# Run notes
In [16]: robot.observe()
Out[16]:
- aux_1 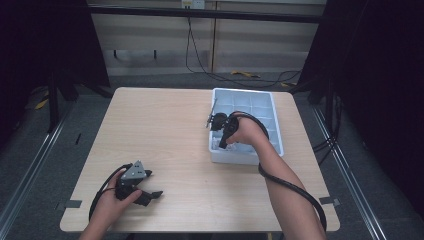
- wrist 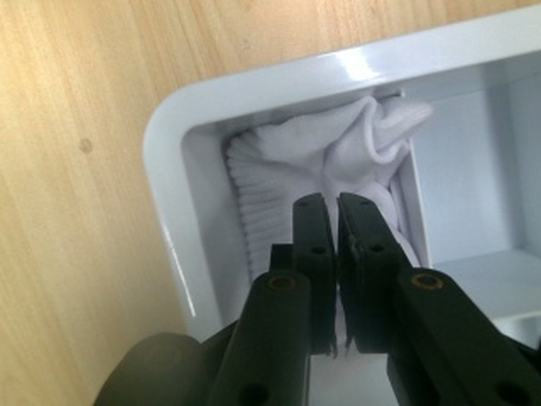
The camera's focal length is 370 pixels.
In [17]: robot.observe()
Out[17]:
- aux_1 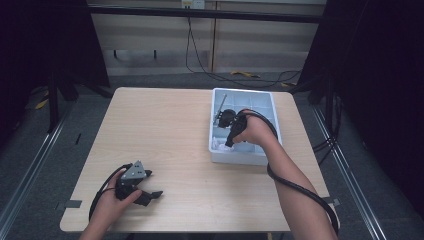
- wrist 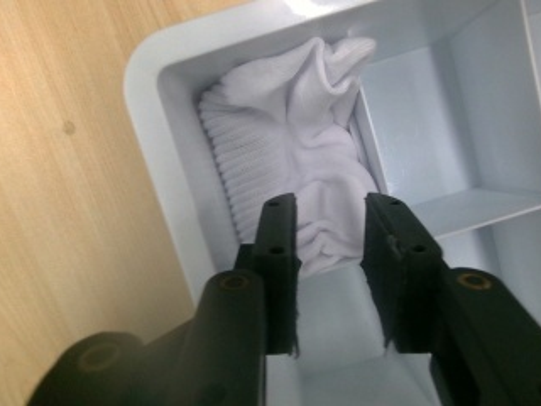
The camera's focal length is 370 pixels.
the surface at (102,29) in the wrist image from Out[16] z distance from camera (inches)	6
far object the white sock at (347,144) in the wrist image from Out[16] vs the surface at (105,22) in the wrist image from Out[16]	surface at (105,22) in the wrist image from Out[16]
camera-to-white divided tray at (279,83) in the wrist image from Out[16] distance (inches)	3
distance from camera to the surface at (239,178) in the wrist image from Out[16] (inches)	4
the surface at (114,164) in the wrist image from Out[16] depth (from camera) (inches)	7
